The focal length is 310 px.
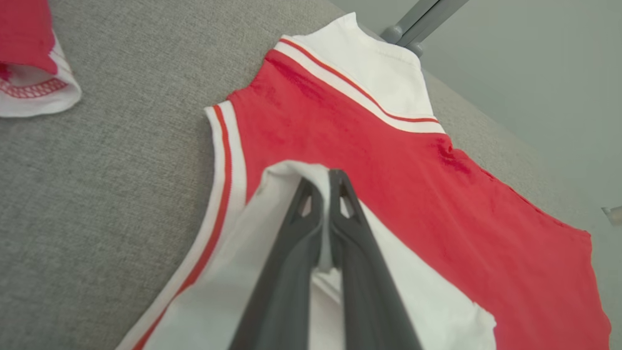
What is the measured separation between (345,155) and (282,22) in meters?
0.12

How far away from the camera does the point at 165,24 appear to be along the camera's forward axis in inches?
6.64

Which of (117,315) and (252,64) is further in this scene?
(252,64)

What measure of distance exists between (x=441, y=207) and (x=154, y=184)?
0.19 m

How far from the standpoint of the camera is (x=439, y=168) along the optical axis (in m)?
0.25

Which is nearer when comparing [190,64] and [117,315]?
[117,315]

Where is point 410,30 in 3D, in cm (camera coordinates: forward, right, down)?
(64.7, 21.9, -31.8)

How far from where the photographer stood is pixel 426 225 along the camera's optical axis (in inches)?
8.33

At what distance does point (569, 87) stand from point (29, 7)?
36.55 inches

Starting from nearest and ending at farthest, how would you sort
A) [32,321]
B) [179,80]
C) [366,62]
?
[32,321] < [179,80] < [366,62]

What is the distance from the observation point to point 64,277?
0.11 metres

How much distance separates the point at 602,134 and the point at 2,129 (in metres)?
1.11

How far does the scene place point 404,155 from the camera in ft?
0.74

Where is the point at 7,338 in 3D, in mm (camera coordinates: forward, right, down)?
(95, -97, 53)

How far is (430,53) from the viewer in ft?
2.24

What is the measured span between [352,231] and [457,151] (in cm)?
20.2

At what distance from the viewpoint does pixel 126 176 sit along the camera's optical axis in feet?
0.42

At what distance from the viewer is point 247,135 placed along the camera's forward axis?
156 millimetres

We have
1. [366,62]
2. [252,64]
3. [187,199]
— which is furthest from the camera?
[366,62]

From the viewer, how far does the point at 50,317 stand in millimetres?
102

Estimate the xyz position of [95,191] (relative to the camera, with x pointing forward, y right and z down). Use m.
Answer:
(0.121, -0.086, 0.007)

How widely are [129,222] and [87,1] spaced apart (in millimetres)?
119
